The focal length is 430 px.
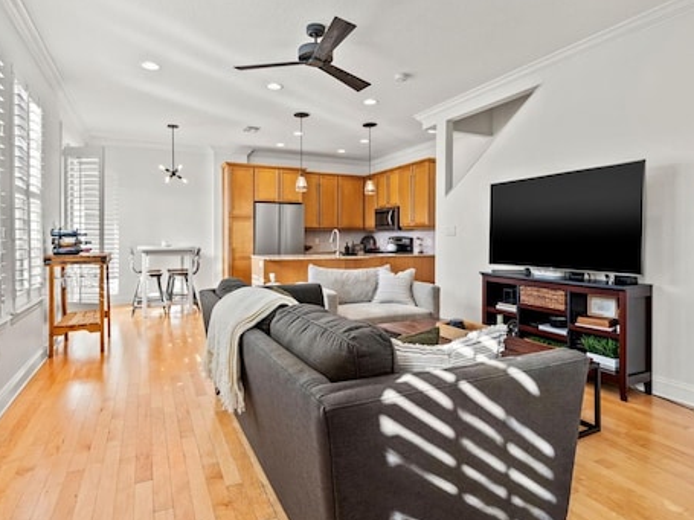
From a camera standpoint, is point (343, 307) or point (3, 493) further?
point (343, 307)

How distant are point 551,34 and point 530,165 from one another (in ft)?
3.79

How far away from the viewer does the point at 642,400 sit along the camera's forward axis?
311 cm

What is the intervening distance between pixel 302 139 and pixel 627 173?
15.6 ft

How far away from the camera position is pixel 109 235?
6.96 metres

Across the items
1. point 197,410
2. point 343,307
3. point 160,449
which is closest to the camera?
point 160,449

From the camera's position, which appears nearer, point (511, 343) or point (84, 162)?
point (511, 343)

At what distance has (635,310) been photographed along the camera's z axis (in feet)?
10.4

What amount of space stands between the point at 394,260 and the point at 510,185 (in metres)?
2.43

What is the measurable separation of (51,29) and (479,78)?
12.3 ft

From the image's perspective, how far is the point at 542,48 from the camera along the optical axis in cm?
360

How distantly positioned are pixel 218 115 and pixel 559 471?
209 inches

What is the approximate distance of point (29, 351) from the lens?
11.7ft

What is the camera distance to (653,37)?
122 inches

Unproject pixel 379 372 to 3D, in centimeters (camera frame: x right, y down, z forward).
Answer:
(10, 34, 134)

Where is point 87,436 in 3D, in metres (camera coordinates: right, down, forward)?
(-1.49, 1.01, 2.52)

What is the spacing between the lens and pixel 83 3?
9.50 ft

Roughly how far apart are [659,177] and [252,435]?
3.24 metres

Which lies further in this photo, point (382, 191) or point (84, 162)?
point (382, 191)

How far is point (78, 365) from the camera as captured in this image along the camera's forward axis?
3.88 m

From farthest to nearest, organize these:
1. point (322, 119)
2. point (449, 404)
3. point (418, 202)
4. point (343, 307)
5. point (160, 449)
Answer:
point (418, 202) → point (322, 119) → point (343, 307) → point (160, 449) → point (449, 404)

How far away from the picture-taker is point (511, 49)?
3.63 metres

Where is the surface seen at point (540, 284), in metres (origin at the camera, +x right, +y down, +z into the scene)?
(1.61, 0.20, 3.63)
